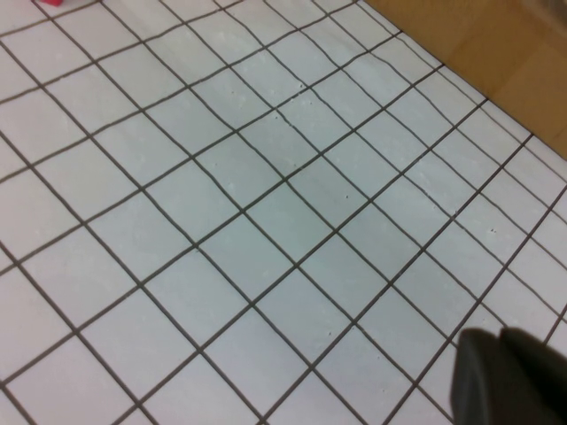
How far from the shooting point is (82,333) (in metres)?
0.269

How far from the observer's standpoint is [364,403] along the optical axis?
11.45 inches

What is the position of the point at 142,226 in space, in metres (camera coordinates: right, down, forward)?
(-0.079, 0.001, 0.306)

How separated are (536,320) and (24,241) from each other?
1.024 feet

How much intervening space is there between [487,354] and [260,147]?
27.4 cm

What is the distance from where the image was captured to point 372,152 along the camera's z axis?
38.6cm

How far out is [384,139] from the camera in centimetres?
39.6

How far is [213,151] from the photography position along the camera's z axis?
13.65 inches

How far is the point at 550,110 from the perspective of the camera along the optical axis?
1.386 ft

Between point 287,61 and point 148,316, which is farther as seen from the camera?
point 287,61

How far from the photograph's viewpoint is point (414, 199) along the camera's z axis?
14.75 inches

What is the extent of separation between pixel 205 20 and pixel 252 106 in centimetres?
8.5

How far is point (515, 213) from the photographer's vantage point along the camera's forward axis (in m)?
0.396

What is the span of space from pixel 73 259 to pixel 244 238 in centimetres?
9.4

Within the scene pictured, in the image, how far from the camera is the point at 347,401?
0.288 meters

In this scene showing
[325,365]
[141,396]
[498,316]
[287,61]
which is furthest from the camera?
[287,61]

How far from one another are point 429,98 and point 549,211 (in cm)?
12.6

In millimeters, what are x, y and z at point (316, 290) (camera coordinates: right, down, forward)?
(21, 39, 317)

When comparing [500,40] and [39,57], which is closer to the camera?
[39,57]

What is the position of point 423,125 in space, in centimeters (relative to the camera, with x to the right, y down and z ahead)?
(11.0, -7.7, 41.6)

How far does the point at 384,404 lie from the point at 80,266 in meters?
0.179

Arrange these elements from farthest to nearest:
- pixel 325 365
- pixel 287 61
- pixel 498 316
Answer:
1. pixel 287 61
2. pixel 498 316
3. pixel 325 365

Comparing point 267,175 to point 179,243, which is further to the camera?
point 267,175
